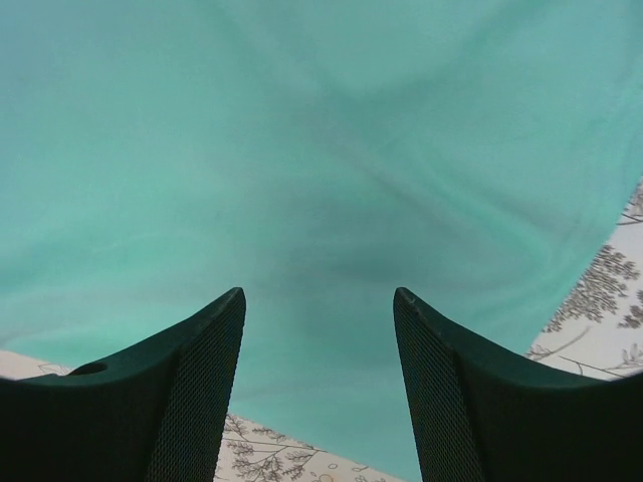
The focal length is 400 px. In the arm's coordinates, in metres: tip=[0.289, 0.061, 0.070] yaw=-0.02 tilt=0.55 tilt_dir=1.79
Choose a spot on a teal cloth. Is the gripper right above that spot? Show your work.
Teal cloth: pixel (319, 156)
Going straight down, the gripper lands at: (336, 243)
Offset right in the image ~ -0.009 m
Offset up in the image ~ 0.045 m
Image right, in the arm's axes = (cos(yaw), sin(yaw)) = (cos(-0.02), sin(-0.02)) = (1.000, -0.020)
Image up, in the arm's axes = (-sin(yaw), cos(yaw)) = (0.020, 1.000)
Move = offset right * image right + offset up * image up = -0.009 * (1.000, -0.020) + 0.045 * (0.020, 1.000) = (-0.008, 0.045) m
Goal = tip + move = (0.289, 0.061) + (-0.008, 0.045) = (0.281, 0.106) m
Distance to move = sqrt((-0.008)**2 + 0.045**2) = 0.046 m
Lined up (within 0.02 m)? 0.046 >= 0.02, so no
